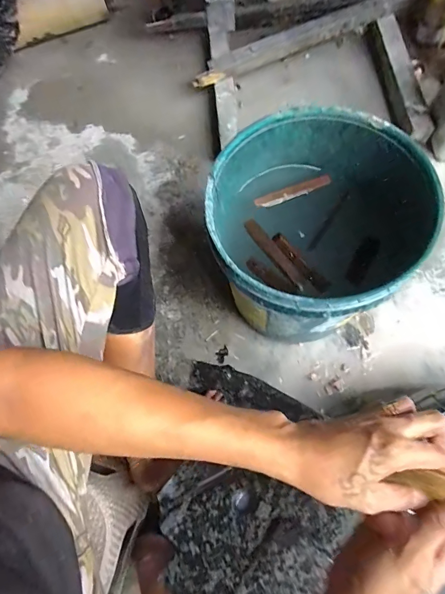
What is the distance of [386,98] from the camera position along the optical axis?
0.928m

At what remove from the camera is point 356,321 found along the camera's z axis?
2.392ft

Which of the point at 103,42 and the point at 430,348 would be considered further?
the point at 103,42

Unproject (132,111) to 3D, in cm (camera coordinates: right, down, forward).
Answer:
(-24.7, -51.0, 97.6)

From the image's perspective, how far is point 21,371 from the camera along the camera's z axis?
0.861 ft

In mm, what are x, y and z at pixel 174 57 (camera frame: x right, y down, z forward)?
(-136, -672, 996)

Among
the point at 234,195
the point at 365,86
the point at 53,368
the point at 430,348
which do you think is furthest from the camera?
the point at 365,86

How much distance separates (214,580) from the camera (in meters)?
0.403

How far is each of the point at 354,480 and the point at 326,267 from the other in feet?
1.198

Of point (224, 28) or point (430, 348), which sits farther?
point (430, 348)

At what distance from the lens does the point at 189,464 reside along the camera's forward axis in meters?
0.455

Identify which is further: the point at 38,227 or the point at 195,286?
the point at 195,286

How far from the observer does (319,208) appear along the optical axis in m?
0.603

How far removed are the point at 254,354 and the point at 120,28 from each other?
42.07 inches

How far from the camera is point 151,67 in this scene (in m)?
1.000

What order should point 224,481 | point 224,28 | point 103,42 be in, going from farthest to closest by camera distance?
point 103,42 > point 224,28 > point 224,481

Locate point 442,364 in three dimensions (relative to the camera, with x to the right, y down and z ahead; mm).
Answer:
(435, 134, 699)

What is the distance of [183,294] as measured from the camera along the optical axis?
2.525ft

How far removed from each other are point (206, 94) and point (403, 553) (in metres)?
0.995

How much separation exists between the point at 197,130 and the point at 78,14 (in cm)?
52.7

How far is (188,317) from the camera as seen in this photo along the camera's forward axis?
0.755 m

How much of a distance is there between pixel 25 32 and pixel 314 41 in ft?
2.694

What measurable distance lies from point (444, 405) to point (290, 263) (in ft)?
0.969
